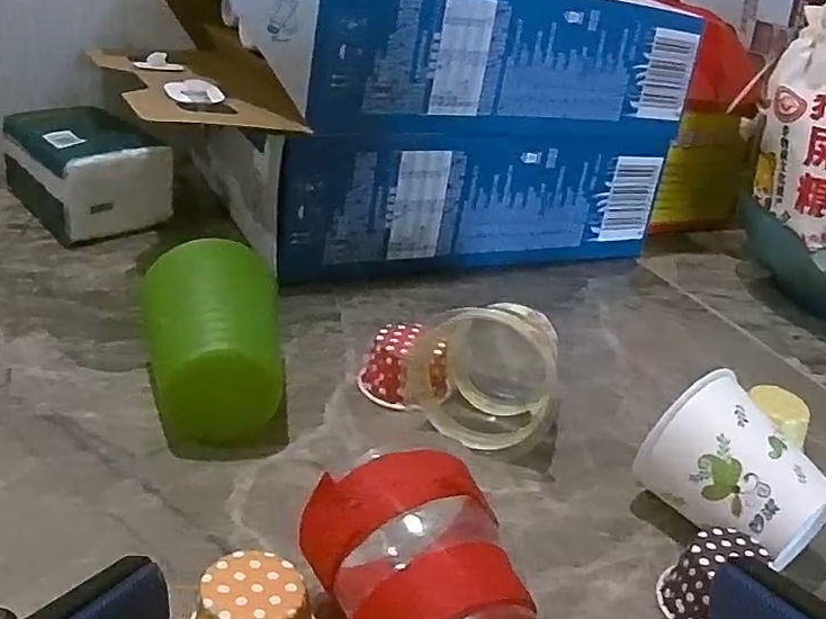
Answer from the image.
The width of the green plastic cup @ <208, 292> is 6.2 centimeters.
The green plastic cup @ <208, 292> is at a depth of 38.8 centimeters.
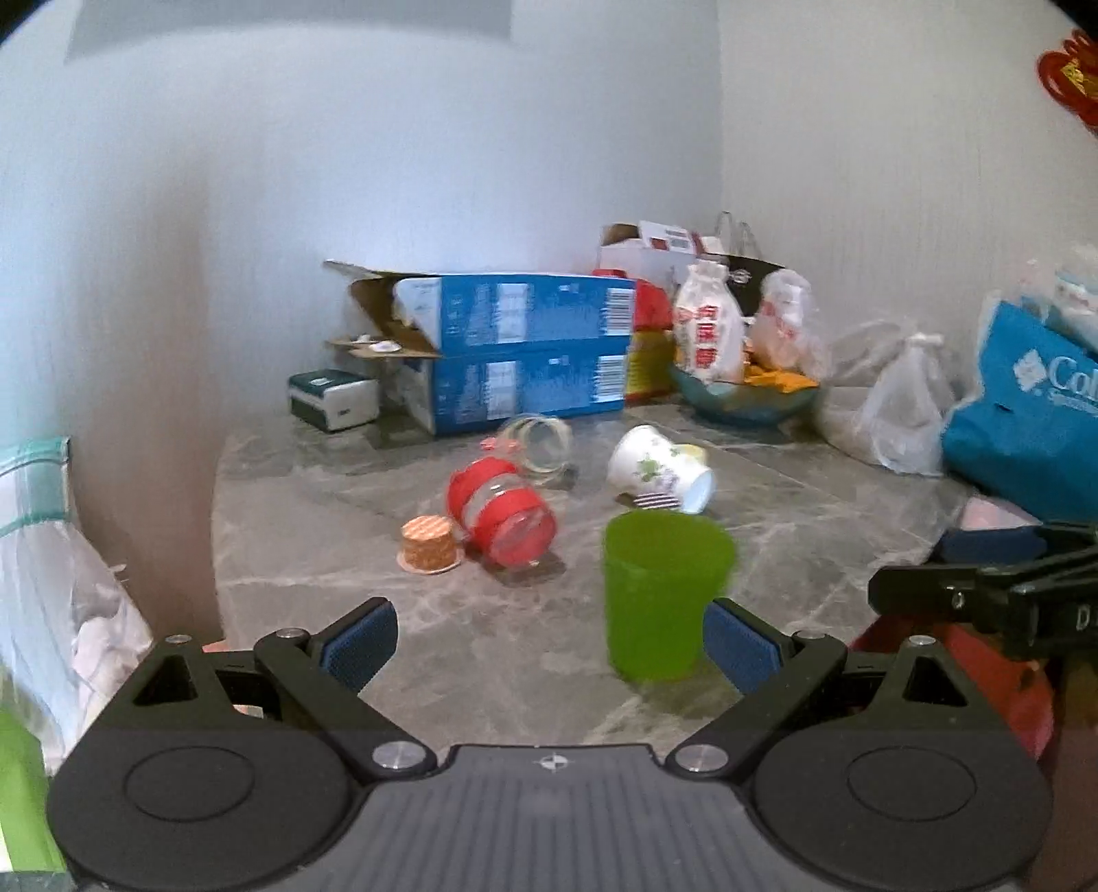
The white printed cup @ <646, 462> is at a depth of 46.1 centimeters.
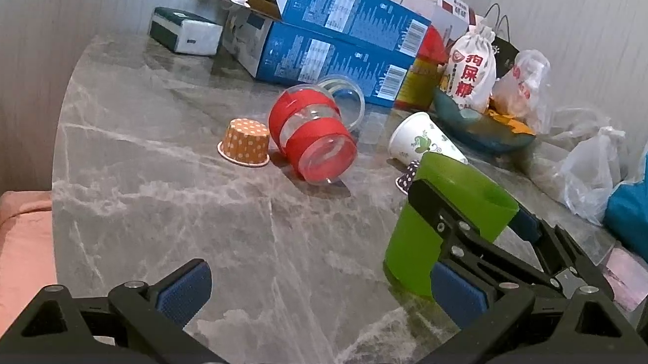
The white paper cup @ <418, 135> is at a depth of 42.1 centimeters.
